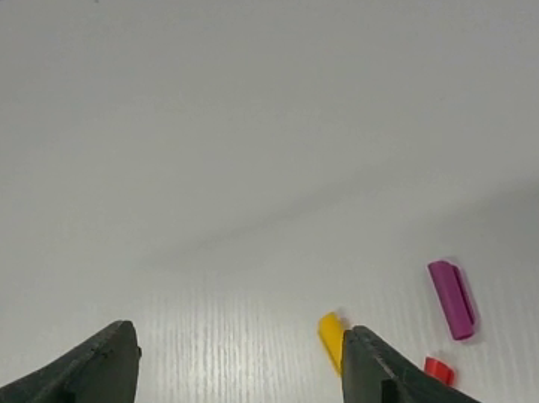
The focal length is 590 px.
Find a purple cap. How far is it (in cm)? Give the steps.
Location: (453, 297)
Endpoints: (440, 260), (468, 338)
Size in pixels = sqrt((468 - 440)^2 + (338 - 260)^2) = 83 px
Physical size ≈ 4.2 cm
Distance = focal length * physical size / size in pixels = 590 * 4.2 / 83 = 29.9 cm
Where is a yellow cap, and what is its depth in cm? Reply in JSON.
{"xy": [329, 338], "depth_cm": 32.1}
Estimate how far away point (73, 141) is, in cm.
47.8
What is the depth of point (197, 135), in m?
0.421
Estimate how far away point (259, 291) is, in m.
0.356
